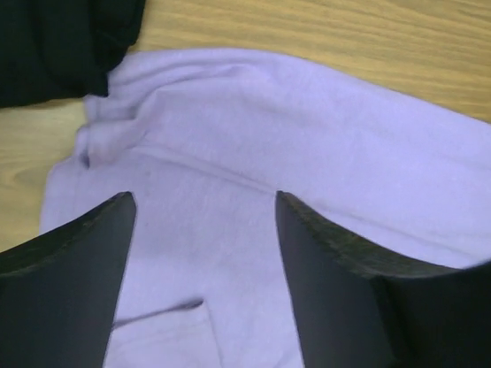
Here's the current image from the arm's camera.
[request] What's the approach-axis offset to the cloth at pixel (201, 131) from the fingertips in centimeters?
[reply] 9.3 cm.
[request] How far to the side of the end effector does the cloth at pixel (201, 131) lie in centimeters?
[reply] Left by 0.6 cm.
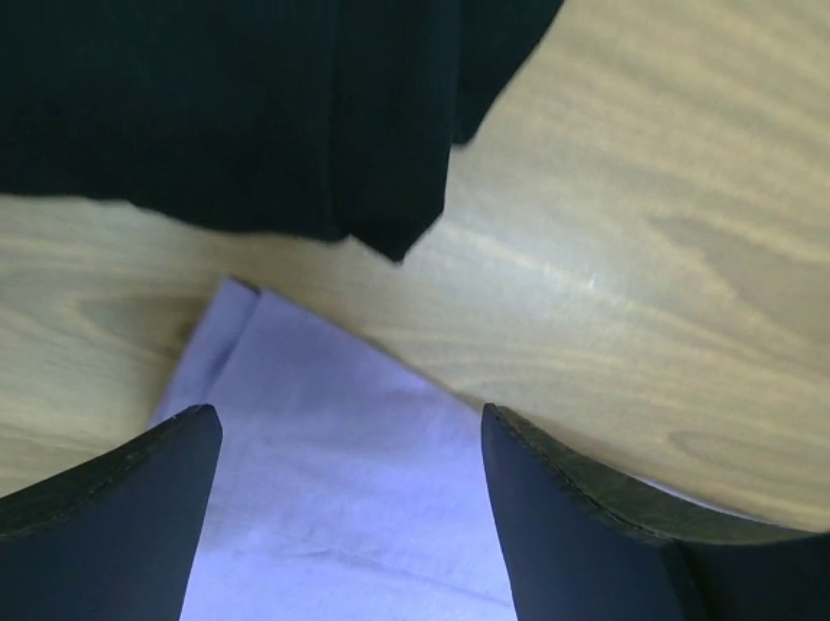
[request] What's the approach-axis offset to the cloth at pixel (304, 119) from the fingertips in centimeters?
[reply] 2.5 cm.
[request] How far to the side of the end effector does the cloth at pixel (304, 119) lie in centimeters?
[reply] Left by 0.7 cm.
